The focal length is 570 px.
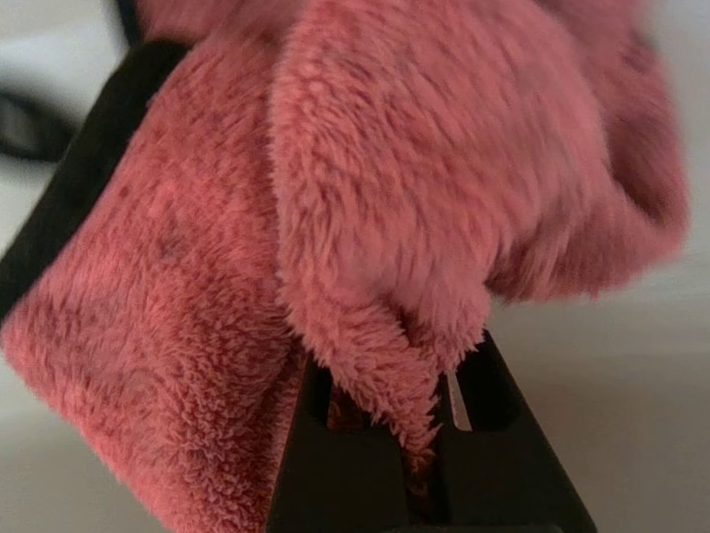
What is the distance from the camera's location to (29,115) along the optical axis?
0.15 meters

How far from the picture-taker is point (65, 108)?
0.496 ft

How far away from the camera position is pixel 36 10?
0.473 ft

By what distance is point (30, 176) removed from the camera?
0.527ft

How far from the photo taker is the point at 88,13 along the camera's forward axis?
14.2 centimetres

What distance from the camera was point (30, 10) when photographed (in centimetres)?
14.4

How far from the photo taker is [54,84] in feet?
0.49
